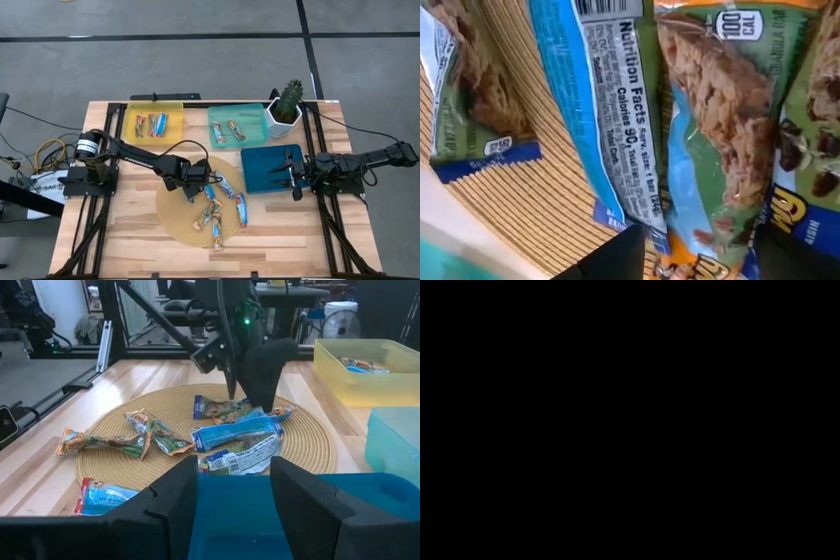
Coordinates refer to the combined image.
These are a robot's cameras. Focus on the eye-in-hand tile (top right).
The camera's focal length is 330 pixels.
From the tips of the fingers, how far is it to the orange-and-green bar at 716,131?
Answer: 0.039 meters
